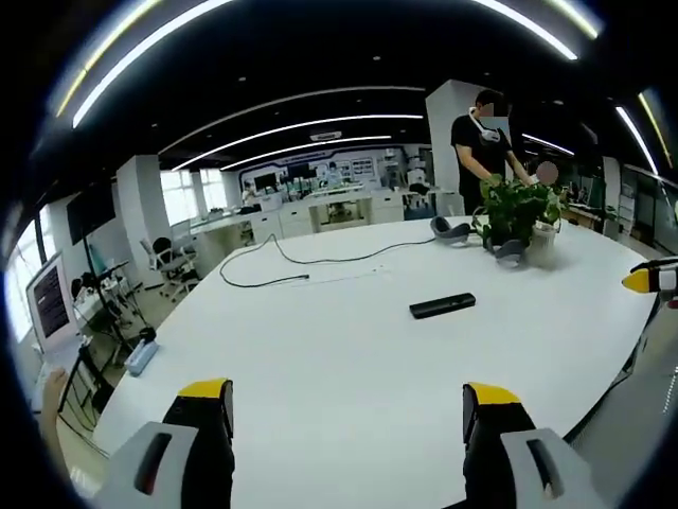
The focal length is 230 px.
1. Could you work out the distance between the spot at 494,246 and the spot at 527,345? Measure in centimetres. A rough figure will do. Return JSON.
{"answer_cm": 45}
2. how far away is the spot at 255,249 from the camera in this shot
Measure in centimetres. A rough figure will do. Return JSON.
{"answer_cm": 107}
3. Estimate the camera's range to the spot at 494,246. Measure in centimetres. A rough figure will do. Return JSON.
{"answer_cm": 64}
4. In terms of distance to the camera, which is greater: the spot at 527,345 or the spot at 434,113? Return JSON.
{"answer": "spot at 434,113"}
